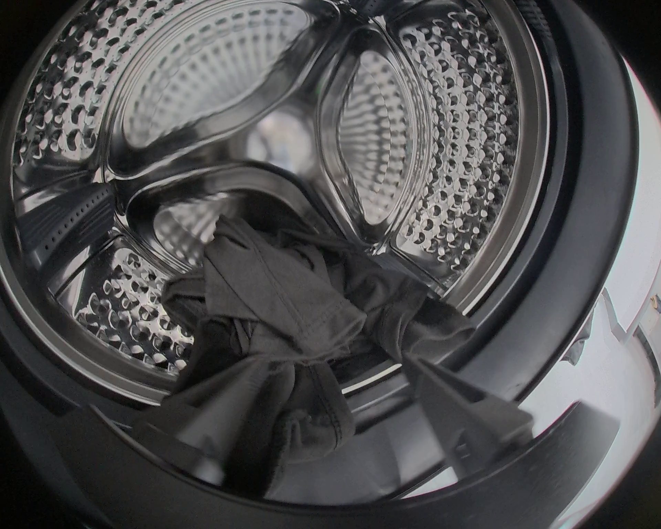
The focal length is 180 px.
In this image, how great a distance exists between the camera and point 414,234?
1.006 feet

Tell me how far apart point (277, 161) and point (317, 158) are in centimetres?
5.1

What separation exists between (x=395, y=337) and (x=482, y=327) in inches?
2.69

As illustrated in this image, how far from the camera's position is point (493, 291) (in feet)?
0.348

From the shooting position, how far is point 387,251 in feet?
1.113

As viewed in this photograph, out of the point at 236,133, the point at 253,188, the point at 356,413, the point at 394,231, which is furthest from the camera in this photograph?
the point at 394,231

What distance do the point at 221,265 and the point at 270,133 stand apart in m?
0.155

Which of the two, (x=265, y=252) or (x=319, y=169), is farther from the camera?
(x=319, y=169)

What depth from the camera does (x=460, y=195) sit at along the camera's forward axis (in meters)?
0.229

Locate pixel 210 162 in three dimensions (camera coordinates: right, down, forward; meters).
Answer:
(-0.136, -0.117, 0.165)

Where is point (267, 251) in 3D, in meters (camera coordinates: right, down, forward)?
(-0.048, -0.010, 0.134)

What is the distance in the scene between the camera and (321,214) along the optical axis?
0.831 feet

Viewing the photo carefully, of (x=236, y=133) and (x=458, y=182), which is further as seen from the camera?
(x=458, y=182)

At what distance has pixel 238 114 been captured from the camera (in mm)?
145

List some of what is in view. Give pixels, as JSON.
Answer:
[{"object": "dark door seal", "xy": [565, 226]}]

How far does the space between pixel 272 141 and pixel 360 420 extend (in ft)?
0.872

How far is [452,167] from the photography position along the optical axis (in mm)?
232

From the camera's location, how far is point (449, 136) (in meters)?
0.215
